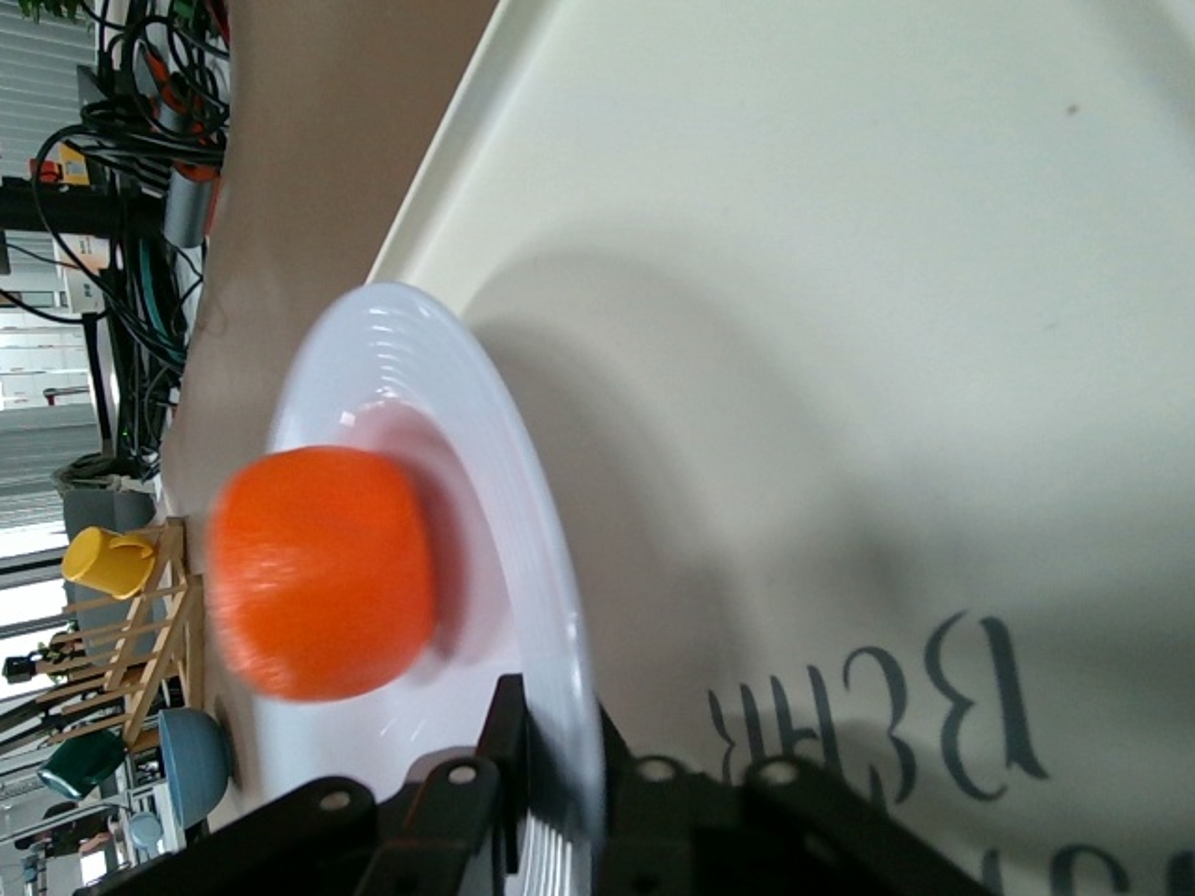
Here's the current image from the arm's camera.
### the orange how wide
6.5 cm

